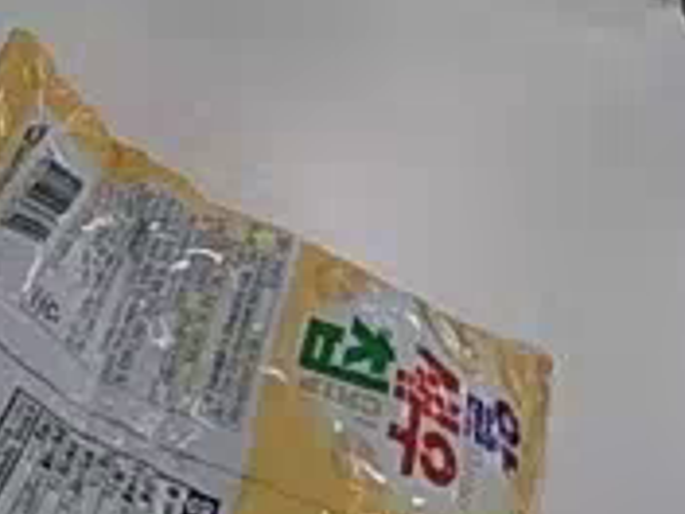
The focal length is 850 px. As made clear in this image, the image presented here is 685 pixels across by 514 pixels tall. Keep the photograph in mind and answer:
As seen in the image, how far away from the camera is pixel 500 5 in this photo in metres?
0.549

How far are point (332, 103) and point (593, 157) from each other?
18.5 cm

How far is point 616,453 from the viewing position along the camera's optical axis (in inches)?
16.61

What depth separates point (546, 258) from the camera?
0.459m

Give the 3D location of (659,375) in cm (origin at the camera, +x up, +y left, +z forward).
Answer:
(-5.9, -15.5, 46.6)

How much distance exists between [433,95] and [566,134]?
0.097 m

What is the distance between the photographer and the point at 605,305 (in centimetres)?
46.9

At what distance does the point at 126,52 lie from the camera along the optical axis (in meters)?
0.357

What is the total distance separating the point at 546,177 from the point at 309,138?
15.6 centimetres

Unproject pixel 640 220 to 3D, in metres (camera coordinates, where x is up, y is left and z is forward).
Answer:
(0.022, -0.165, 0.522)

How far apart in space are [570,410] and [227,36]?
23.5cm

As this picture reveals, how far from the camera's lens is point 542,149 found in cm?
50.3

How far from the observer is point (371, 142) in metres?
0.423

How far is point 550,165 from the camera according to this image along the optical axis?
1.640 ft

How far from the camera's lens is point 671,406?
0.460 metres

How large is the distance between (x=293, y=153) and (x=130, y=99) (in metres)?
0.081

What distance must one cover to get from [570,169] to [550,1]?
0.470 ft

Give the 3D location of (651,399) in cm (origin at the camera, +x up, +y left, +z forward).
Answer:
(-6.9, -14.7, 45.4)

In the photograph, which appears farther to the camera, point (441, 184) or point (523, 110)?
point (523, 110)
